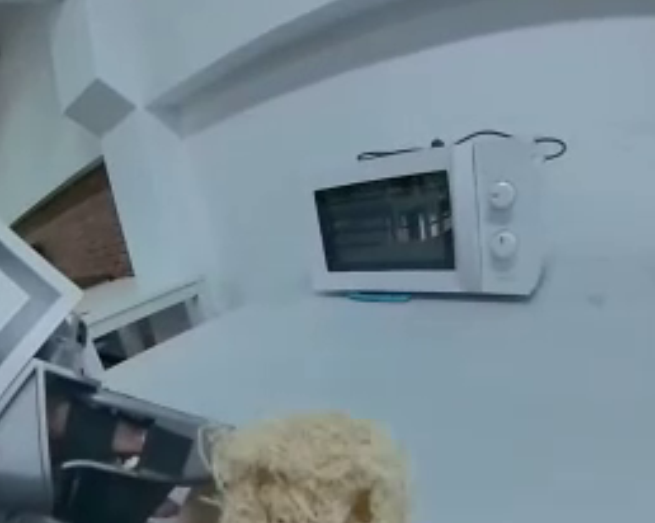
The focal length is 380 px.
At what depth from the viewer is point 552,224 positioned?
941mm

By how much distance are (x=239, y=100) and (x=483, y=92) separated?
855 millimetres

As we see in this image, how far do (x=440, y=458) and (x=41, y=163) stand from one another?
3035 millimetres

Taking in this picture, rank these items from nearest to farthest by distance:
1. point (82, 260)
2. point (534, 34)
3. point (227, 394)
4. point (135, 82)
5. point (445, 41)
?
1. point (227, 394)
2. point (534, 34)
3. point (445, 41)
4. point (135, 82)
5. point (82, 260)

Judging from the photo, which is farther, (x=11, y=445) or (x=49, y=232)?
(x=49, y=232)

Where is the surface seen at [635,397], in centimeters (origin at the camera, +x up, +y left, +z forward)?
(-11.1, -29.1, 28.7)

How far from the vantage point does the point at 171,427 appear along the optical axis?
15.5 centimetres

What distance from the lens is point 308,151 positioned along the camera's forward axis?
1.304 m

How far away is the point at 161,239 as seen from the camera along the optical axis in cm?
158.9

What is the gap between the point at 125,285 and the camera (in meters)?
1.704

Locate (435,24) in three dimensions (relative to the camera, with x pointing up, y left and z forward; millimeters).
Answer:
(661, -289, 1005)

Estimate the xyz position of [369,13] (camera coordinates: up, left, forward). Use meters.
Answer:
(0.733, -0.122, 1.086)

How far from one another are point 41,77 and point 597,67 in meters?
2.860

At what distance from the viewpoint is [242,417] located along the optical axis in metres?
0.378

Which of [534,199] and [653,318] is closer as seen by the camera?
[653,318]

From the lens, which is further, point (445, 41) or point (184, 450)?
point (445, 41)

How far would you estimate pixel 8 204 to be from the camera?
2.888 metres

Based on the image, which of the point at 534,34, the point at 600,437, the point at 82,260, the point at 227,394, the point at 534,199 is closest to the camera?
the point at 600,437

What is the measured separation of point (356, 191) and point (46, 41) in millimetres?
2547

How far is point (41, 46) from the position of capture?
6.755 ft

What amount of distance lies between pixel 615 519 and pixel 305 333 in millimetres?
488

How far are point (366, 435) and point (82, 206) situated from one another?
2.793 meters

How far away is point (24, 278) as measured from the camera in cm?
12.3
